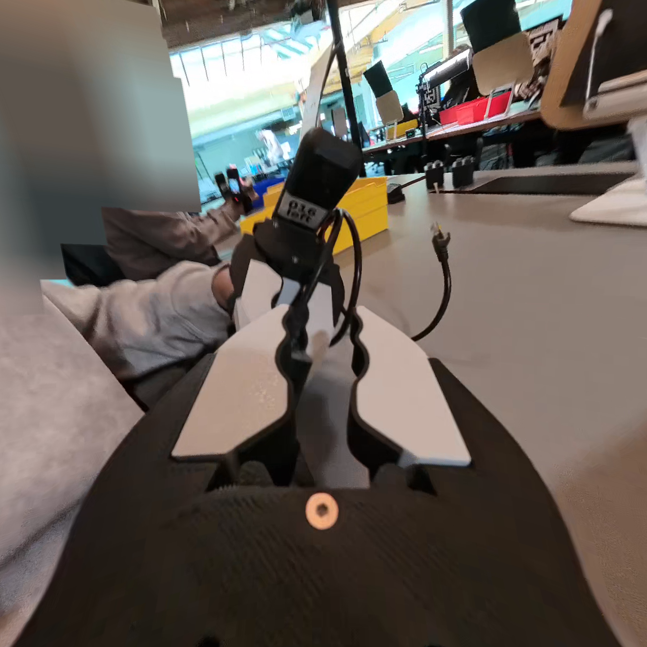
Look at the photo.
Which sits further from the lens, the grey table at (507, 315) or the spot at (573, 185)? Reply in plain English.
Out of the spot at (573, 185) and the grey table at (507, 315), the one further from the camera is the spot at (573, 185).
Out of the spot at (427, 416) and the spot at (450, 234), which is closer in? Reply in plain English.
For the spot at (427, 416) versus the spot at (450, 234), closer to the camera is the spot at (427, 416).
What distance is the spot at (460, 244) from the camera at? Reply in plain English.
In this image, the depth of the spot at (460, 244) is roughly 44.0 centimetres.
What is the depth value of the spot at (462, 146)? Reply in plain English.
The depth at the spot at (462, 146) is 195.0 centimetres.
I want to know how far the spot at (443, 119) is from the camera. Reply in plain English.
The depth at the spot at (443, 119) is 237.9 centimetres.
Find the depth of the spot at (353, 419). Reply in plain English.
The distance between the lens and the spot at (353, 419) is 7.5 centimetres.
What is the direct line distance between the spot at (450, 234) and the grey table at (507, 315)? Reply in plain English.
The spot at (450, 234) and the grey table at (507, 315) sit about 25.7 centimetres from each other.
